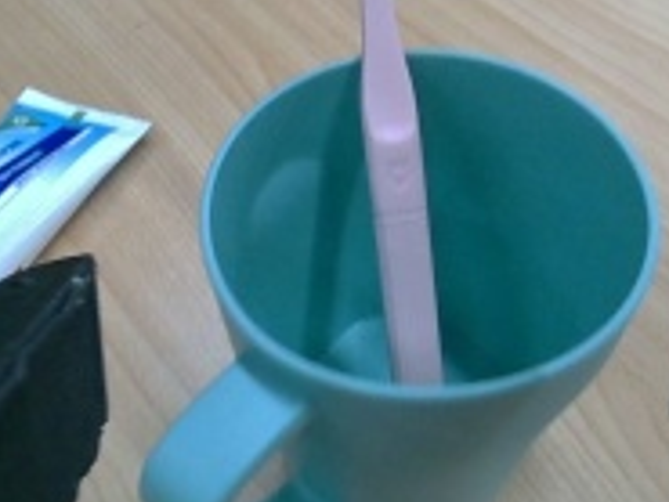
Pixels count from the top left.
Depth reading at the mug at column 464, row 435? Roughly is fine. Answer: 138 mm
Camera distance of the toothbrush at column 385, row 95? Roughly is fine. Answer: 170 mm
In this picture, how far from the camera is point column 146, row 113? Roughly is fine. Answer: 316 mm
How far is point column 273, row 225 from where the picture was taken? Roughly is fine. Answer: 191 mm
